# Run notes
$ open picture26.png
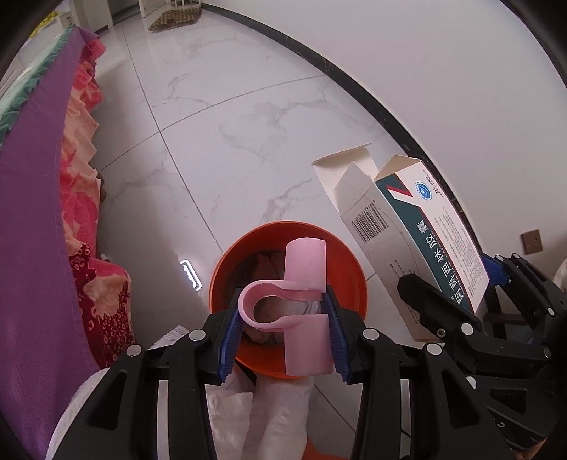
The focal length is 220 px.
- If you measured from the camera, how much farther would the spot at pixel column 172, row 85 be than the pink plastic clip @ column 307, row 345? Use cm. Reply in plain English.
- The difference in camera distance, the spot at pixel column 172, row 85 minus the pink plastic clip @ column 307, row 345, is 58.5cm.
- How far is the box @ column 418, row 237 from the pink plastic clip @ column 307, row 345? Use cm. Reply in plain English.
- From the box @ column 418, row 237 to the pink plastic clip @ column 307, row 345 it is 7.4cm.
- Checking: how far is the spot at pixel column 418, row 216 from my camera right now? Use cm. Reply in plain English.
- Measured from the camera, the spot at pixel column 418, row 216 is 9.8cm away.
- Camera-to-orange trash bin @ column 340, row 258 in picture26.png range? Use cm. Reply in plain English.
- The range from the camera to the orange trash bin @ column 340, row 258 in picture26.png is 31.6cm.
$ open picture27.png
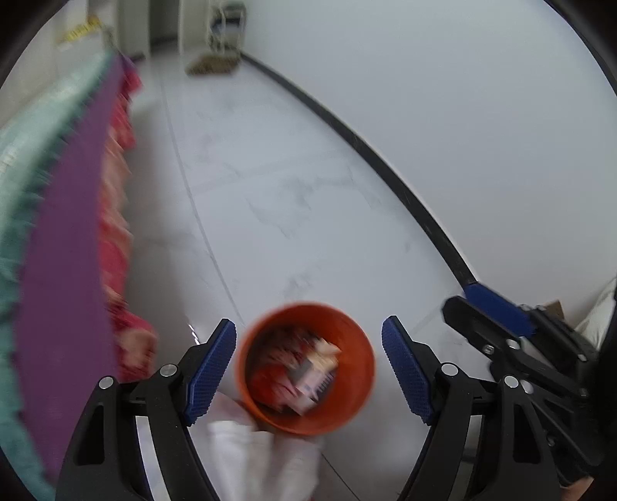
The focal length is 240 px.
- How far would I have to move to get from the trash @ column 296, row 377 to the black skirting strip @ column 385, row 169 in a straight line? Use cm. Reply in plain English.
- Taking depth into account, the trash @ column 296, row 377 and the black skirting strip @ column 385, row 169 are 89.6cm apart.
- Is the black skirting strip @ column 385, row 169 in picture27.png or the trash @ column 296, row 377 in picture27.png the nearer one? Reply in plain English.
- Depth-wise, of the black skirting strip @ column 385, row 169 in picture27.png and the trash @ column 296, row 377 in picture27.png, the nearer is the trash.
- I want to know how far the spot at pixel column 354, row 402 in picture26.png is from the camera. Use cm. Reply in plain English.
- The image puts the spot at pixel column 354, row 402 in picture26.png at a depth of 49.3cm.
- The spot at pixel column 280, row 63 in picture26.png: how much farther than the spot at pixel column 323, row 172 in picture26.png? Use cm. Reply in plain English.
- The spot at pixel column 280, row 63 in picture26.png sits deeper in the scene than the spot at pixel column 323, row 172 in picture26.png, by 64.2cm.
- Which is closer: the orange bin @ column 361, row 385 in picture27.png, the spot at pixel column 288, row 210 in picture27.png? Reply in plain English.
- Of the orange bin @ column 361, row 385 in picture27.png and the spot at pixel column 288, row 210 in picture27.png, the lower depth value goes to the orange bin @ column 361, row 385 in picture27.png.
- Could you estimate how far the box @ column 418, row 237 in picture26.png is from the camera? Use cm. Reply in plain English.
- Looking through the camera, the box @ column 418, row 237 in picture26.png is about 9.3cm away.
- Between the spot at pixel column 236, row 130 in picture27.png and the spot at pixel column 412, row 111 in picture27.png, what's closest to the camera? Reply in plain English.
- Looking at the spot at pixel column 236, row 130 in picture27.png and the spot at pixel column 412, row 111 in picture27.png, the camera sits closer to the spot at pixel column 412, row 111 in picture27.png.
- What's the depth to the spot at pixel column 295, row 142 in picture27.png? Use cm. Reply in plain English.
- Relative to the camera, the spot at pixel column 295, row 142 in picture27.png sits at a depth of 98.7cm.
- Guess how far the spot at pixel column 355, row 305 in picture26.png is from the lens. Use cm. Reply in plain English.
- The camera sees the spot at pixel column 355, row 305 in picture26.png at a depth of 29.9cm.
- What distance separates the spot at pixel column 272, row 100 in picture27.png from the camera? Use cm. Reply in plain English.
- From the lens, the spot at pixel column 272, row 100 in picture27.png is about 115.6cm away.
